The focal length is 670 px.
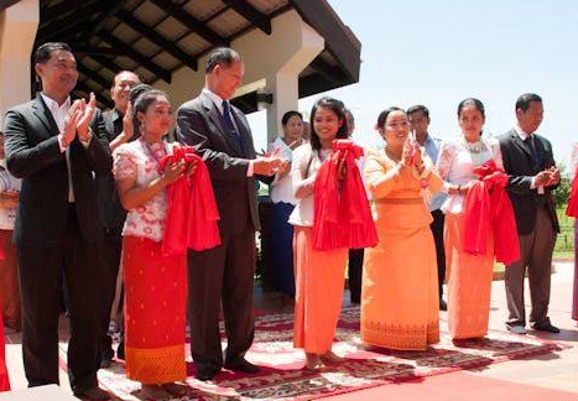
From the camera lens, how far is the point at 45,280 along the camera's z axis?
3085 millimetres

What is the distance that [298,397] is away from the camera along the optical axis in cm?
344

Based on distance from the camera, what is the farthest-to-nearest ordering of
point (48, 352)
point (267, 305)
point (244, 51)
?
point (244, 51) > point (267, 305) > point (48, 352)

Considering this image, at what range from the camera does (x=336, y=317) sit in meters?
4.19

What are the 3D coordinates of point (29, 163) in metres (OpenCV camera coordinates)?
(-1.17, -0.16, 2.99)

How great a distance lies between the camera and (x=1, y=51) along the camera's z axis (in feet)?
23.7

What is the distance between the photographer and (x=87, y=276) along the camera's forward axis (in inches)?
127

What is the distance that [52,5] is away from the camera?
924 cm

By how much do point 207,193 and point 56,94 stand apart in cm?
90

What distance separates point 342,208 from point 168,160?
3.84ft

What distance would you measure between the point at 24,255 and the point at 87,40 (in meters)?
9.79

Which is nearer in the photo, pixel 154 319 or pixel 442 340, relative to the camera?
pixel 154 319

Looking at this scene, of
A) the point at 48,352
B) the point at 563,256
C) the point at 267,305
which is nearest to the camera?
the point at 48,352

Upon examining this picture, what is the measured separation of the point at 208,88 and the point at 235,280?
45.6 inches

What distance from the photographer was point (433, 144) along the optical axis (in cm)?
647

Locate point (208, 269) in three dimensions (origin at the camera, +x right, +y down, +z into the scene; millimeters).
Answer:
(-461, 393, 3836)

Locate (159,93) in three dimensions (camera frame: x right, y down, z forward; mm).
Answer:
(-699, -575, 3623)

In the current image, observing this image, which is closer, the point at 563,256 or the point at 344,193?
the point at 344,193

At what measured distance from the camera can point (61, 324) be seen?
6073 mm

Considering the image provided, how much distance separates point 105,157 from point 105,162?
0.02 m

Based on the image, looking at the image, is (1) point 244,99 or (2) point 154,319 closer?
(2) point 154,319

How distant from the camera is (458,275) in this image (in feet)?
15.9

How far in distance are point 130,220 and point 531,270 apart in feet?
11.2
